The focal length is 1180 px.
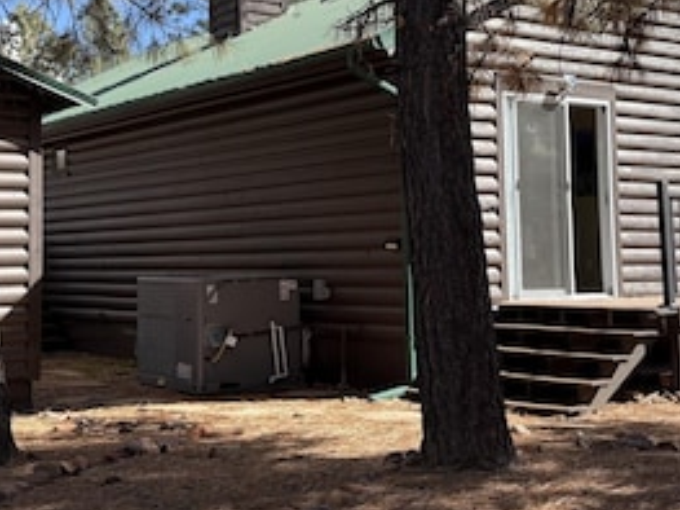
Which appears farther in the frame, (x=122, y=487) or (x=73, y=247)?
(x=73, y=247)

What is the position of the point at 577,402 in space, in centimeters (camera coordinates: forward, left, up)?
(891, -174, -107)

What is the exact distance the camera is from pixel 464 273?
605 cm

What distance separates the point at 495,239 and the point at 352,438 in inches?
146

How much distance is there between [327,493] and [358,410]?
134 inches

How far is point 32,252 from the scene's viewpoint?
9553mm

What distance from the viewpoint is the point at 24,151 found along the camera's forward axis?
953cm

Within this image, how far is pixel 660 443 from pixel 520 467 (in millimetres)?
1260

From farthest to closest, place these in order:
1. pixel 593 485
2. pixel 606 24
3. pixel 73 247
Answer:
pixel 73 247
pixel 606 24
pixel 593 485

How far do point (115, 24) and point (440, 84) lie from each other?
2900 millimetres

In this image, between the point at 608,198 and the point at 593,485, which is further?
the point at 608,198

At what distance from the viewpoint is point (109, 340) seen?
14.8m

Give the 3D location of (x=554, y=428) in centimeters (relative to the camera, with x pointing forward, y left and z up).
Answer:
(782, -137, -110)

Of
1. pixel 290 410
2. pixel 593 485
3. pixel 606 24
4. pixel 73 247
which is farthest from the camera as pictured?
pixel 73 247

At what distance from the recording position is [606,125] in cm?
1179

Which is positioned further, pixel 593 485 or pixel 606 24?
pixel 606 24

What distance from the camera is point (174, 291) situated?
10981 millimetres

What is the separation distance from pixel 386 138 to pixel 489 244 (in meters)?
1.34

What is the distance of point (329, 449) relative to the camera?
23.6ft

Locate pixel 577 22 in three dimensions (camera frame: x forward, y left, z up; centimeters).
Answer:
(713, -143, 141)

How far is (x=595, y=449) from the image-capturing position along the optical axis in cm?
692

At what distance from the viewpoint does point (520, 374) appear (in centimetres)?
957

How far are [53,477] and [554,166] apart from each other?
6.42 metres
